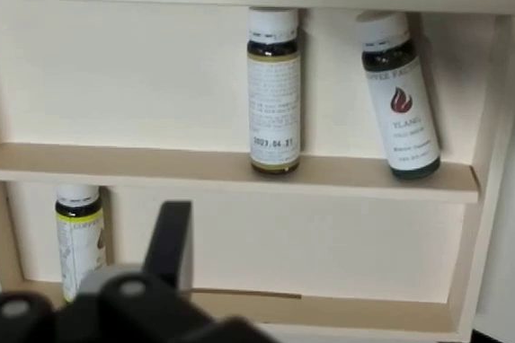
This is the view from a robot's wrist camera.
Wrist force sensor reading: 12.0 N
<question>Depth of the object near column 404, row 106 from the viewer, in m? Just the number.</question>
<answer>0.288</answer>
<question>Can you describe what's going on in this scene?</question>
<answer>Small dark bottles with white caps and printed labels stand on pale wooden shelves, two on the upper shelf and one at the left of the lower one. Blurry dark gripper parts show in the foreground at the bottom left.</answer>
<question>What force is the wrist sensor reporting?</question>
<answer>12.0 N</answer>
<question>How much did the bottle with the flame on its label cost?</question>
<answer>I can't tell its price from the photo.</answer>
<question>Tell me the width of the yellowish-banded bottle near column 274, row 106 in the real world. I need it in m. Just the number.</question>
<answer>0.024</answer>
<question>How long is the yellowish-banded bottle near column 274, row 106 physically, in m? Just the number.</question>
<answer>0.078</answer>
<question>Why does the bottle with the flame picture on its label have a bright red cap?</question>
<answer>Its cap is actually white, not red.</answer>
